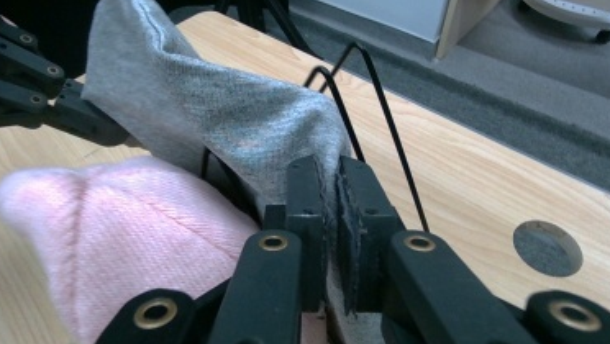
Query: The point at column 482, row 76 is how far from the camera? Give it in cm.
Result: 130.4
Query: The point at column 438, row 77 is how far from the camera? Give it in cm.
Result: 131.7
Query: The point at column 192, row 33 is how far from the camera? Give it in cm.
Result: 52.0
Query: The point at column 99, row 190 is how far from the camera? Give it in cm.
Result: 10.7
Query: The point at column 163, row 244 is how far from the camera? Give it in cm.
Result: 10.9
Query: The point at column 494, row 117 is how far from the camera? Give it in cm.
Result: 117.7
